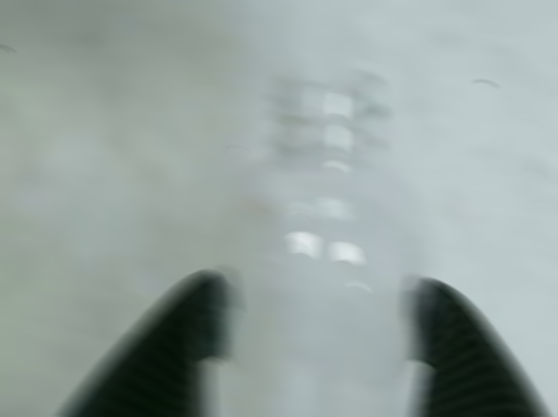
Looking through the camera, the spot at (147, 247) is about 218 mm away.
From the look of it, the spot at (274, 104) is 191 mm from the camera.
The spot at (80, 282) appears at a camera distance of 228 mm.
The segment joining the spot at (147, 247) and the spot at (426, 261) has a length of 105 mm.
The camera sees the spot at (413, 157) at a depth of 192 mm.
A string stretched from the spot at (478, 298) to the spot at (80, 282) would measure 154 mm.
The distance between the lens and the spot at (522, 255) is 199 mm.
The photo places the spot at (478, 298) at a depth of 208 mm.
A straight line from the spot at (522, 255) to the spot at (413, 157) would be 55 mm long.
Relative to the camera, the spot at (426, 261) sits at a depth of 205 mm.
